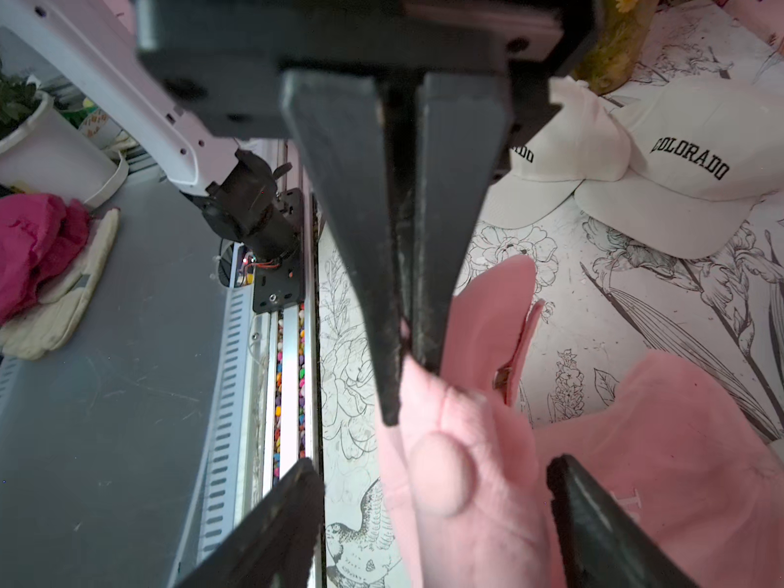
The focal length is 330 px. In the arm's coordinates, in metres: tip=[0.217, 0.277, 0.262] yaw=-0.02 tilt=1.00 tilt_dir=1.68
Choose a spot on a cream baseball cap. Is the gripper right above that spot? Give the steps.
Cream baseball cap: at (727, 141)
Where the gripper would land: (435, 477)
Offset right in the picture ≈ 0.270 m
Offset up in the picture ≈ 0.292 m
Picture right, in the arm's axes = (cos(yaw), sin(yaw)) = (cos(-0.02), sin(-0.02)) = (1.000, -0.020)
Picture up, in the arm's axes = (-sin(yaw), cos(yaw)) = (0.020, 1.000)
Move = offset right × picture right + offset up × picture up = 0.270 × (1.000, -0.020) + 0.292 × (0.020, 1.000) = (0.276, 0.287) m
Goal = tip + move = (0.217, 0.277) + (0.276, 0.287) = (0.493, 0.564) m
Length of the move = √(0.276² + 0.287²) = 0.398 m
Lined up (within 0.02 m)? 0.398 ≥ 0.02, so no
